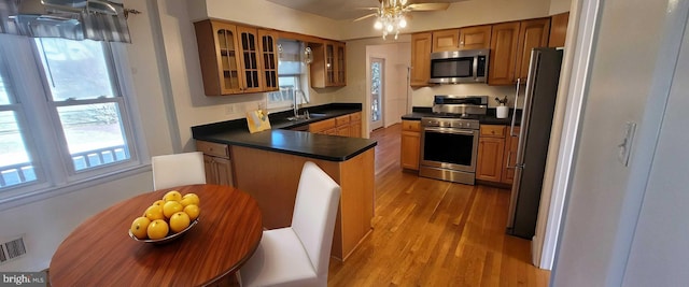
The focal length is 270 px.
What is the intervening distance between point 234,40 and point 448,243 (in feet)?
9.67

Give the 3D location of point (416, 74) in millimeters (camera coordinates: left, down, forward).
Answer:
(-1056, -1017, 4004)

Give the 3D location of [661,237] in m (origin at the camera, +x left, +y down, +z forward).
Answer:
(-0.66, 0.20, 0.56)

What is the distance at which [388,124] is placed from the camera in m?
7.71

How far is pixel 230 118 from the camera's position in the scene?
131 inches

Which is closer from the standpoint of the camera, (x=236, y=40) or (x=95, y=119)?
(x=95, y=119)

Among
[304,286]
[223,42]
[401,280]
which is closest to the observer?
[304,286]

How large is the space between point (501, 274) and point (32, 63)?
3.76 metres

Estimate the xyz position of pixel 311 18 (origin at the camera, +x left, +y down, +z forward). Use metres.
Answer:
(0.48, -1.83, 3.98)

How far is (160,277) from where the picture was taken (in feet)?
3.19

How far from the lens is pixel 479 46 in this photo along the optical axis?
3547 mm

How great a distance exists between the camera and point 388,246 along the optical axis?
7.47ft

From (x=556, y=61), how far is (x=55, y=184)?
13.0 feet

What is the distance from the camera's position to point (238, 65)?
3018 millimetres

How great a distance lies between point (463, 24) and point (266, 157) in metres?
3.06

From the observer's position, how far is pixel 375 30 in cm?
427

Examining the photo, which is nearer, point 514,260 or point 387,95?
point 514,260

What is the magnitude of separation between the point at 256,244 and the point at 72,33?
7.75 ft

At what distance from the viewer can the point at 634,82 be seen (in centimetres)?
72

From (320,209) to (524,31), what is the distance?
11.2 feet

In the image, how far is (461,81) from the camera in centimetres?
365

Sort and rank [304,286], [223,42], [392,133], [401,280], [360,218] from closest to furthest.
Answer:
[304,286]
[401,280]
[360,218]
[223,42]
[392,133]

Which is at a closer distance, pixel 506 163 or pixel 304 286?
pixel 304 286
